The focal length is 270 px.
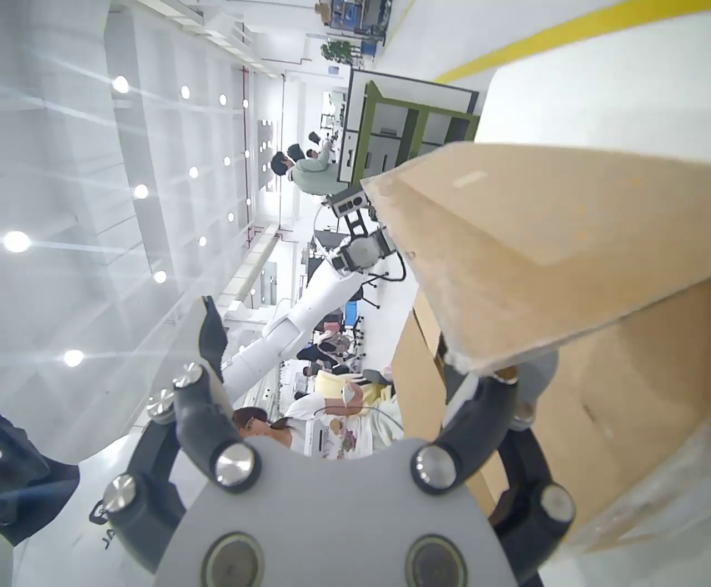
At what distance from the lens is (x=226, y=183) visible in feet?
20.039

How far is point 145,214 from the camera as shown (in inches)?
172.60

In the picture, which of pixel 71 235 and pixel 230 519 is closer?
pixel 230 519

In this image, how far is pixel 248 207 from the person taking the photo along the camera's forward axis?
22.631ft

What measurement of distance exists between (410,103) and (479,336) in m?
1.782

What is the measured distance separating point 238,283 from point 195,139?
3.182 meters

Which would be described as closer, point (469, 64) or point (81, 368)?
point (469, 64)

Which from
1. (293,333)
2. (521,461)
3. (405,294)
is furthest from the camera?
(405,294)

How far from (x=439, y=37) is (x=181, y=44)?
490.3cm

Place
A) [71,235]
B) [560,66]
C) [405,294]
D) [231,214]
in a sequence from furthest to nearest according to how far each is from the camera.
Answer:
[231,214], [71,235], [405,294], [560,66]

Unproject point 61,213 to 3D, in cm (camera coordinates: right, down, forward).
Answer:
(-373.6, -87.4, 321.3)

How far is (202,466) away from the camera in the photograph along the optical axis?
0.192ft

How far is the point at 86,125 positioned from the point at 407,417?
5256 mm

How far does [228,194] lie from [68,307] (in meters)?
3.825

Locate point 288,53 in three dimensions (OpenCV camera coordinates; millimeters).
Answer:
(-1292, -5156, 5733)

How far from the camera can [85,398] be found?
3706mm

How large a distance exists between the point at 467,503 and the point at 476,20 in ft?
8.492

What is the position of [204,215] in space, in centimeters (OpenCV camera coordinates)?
(-303.4, -139.6, 561.3)

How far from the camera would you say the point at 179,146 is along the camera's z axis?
479.5 centimetres

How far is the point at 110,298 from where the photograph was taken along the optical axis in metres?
3.984

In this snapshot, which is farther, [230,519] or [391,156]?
[391,156]

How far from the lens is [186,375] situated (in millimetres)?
76

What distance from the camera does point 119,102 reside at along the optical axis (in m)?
3.685
